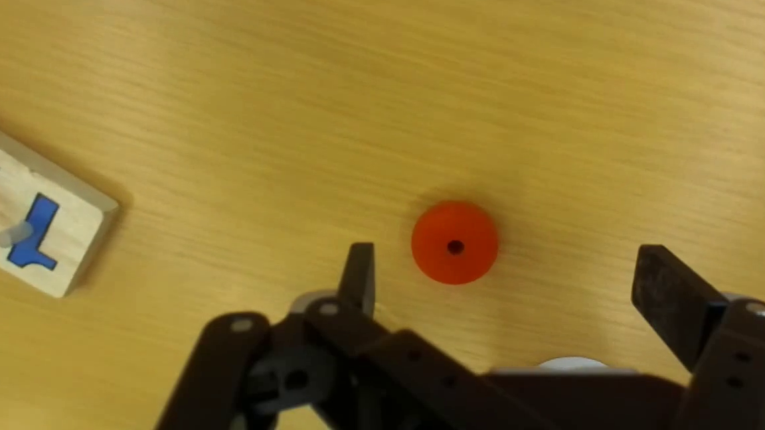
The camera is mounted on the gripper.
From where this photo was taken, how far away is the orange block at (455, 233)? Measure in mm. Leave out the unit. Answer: 207
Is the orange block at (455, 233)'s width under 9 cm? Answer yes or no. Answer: Yes.
